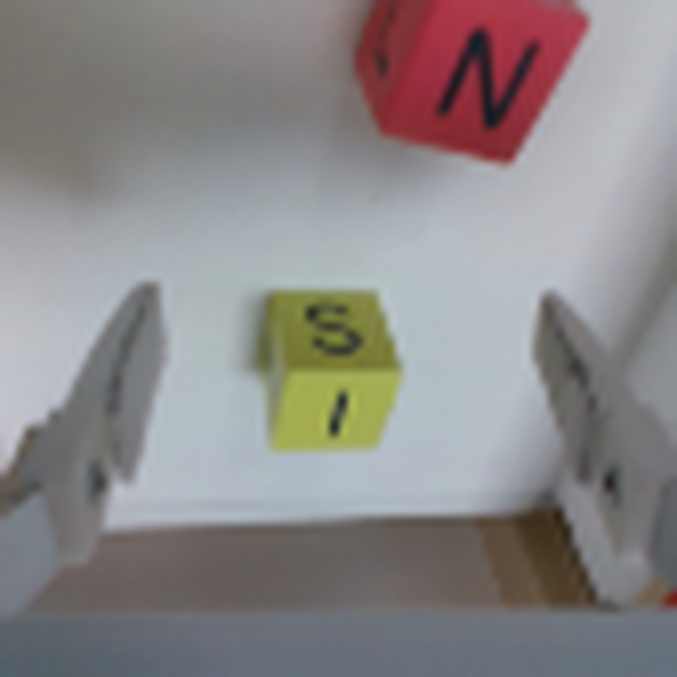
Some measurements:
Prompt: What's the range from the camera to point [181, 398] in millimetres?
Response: The depth is 284 mm.

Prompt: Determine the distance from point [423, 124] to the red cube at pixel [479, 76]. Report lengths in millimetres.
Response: I'd say 15 mm.

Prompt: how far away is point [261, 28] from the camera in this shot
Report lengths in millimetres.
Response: It's 201 mm away.

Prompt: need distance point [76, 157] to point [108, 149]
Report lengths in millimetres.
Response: Close to 8 mm.

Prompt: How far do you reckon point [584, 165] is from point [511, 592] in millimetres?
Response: approx 204 mm

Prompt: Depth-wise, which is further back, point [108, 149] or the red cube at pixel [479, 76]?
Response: Looks like point [108, 149].

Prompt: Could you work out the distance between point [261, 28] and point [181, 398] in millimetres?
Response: About 129 mm, straight-line.

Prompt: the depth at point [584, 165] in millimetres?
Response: Looks like 244 mm.

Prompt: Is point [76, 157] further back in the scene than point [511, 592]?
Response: No.

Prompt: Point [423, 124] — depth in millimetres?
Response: 186 mm.

